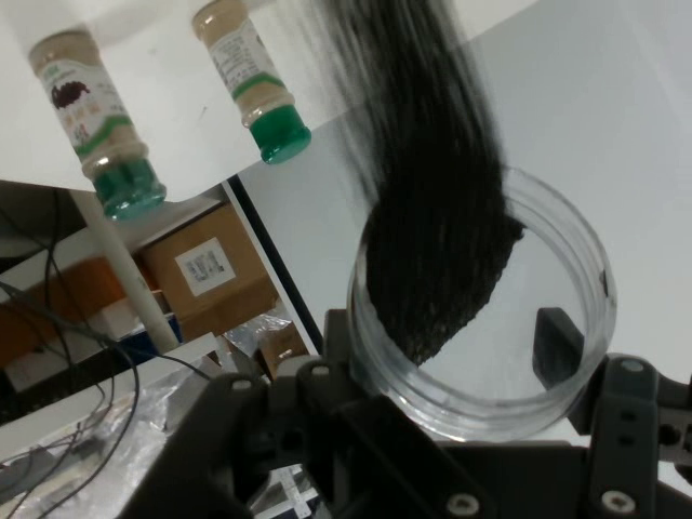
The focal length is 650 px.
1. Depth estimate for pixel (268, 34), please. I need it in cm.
49.2
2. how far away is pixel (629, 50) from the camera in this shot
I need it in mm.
904
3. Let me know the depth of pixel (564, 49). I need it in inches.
36.3
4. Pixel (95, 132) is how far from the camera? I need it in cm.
35.7
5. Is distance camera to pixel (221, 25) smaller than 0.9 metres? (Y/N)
Y.
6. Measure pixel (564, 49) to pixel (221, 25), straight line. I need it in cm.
65.7
